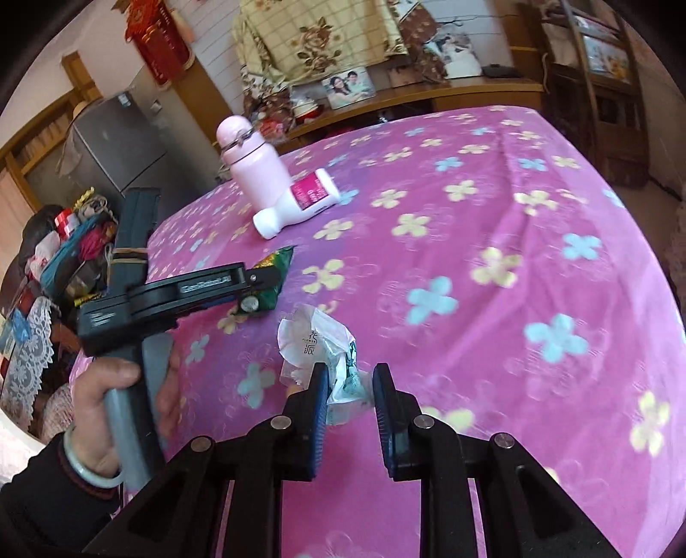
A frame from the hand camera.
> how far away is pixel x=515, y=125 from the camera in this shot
0.305 m
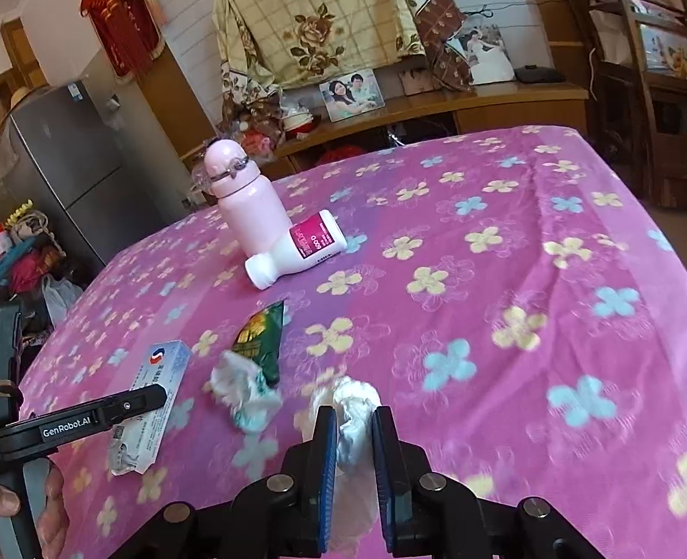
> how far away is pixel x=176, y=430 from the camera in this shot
0.256 m
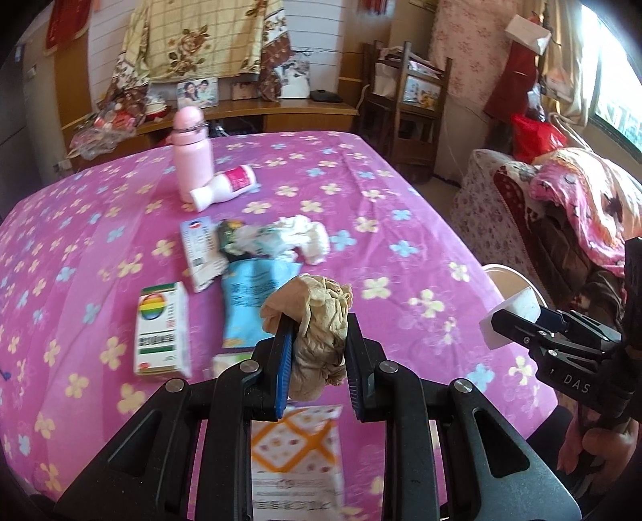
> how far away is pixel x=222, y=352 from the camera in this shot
0.219 m
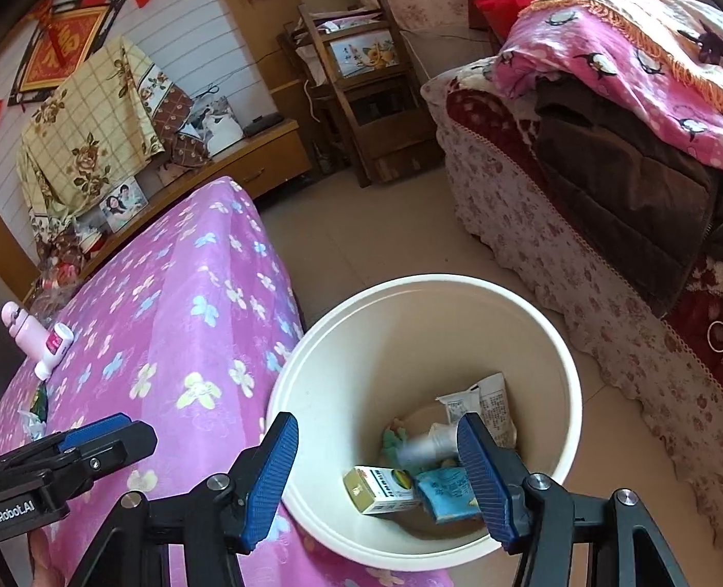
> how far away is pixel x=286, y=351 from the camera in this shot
0.445 m
